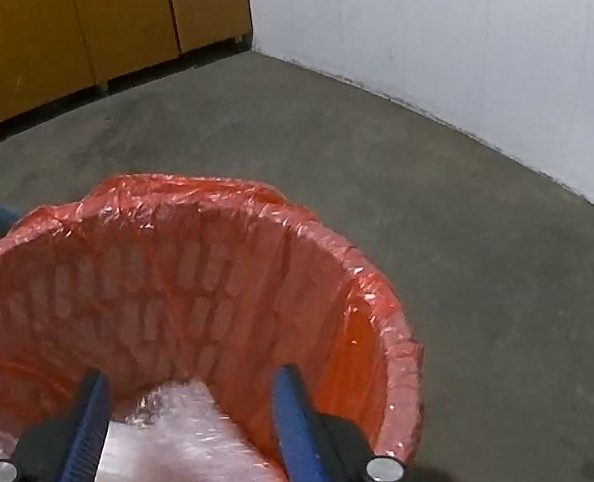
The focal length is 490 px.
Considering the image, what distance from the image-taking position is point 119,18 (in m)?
1.65

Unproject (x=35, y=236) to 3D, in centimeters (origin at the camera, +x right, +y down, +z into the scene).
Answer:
(-17.2, -0.4, 29.1)

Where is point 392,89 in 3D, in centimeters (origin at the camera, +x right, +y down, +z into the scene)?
(34.0, -50.9, 159.5)

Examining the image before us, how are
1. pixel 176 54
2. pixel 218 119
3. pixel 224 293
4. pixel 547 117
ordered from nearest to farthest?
pixel 224 293 → pixel 547 117 → pixel 218 119 → pixel 176 54

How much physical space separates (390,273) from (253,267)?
0.69 metres

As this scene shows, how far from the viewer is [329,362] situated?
285 mm

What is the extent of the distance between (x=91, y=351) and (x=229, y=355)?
0.11m

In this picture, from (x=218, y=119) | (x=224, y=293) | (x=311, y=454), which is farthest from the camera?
(x=218, y=119)

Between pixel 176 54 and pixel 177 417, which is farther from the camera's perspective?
pixel 176 54

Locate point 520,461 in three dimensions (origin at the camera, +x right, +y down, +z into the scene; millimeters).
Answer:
(362, 327, 643)

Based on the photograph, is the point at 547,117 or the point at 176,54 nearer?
the point at 547,117

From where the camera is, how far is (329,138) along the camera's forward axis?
4.663 feet

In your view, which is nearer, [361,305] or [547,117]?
[361,305]

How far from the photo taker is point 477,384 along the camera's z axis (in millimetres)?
760

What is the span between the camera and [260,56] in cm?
202.9

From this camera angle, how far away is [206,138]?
1450 mm

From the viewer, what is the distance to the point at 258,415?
15.14 inches

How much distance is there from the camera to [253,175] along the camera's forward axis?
1.28 metres

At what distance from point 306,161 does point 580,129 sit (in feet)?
2.50

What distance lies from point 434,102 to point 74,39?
129.2 cm

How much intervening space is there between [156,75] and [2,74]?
67.0 centimetres

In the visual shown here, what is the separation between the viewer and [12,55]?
144.0 cm

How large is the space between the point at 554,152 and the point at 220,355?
1178 millimetres
